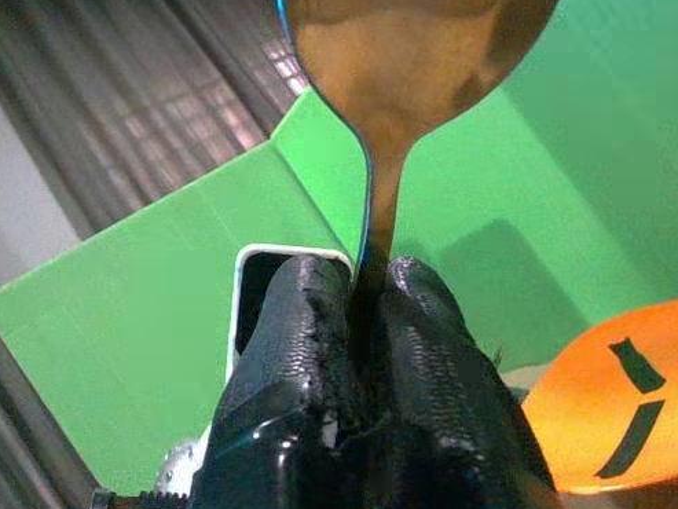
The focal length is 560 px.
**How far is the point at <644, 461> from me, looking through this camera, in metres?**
0.328 metres

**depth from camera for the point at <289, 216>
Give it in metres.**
0.811 metres

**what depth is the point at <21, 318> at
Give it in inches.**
26.5 inches

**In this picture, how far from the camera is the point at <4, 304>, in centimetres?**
67.2 centimetres

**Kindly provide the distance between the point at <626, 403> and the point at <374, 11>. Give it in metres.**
0.388 metres

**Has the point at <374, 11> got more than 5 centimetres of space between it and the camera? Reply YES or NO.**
YES

